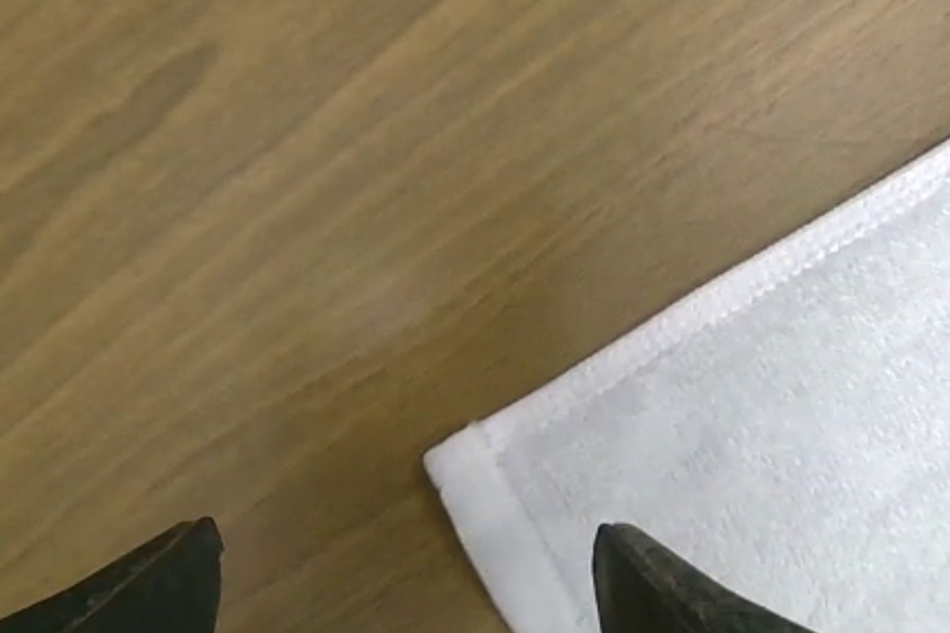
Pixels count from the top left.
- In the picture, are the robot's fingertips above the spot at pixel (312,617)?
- Yes
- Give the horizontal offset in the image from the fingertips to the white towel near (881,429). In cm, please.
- Right by 10.4 cm
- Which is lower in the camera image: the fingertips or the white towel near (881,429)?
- The fingertips
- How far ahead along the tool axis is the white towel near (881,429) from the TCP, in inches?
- 1.6 in
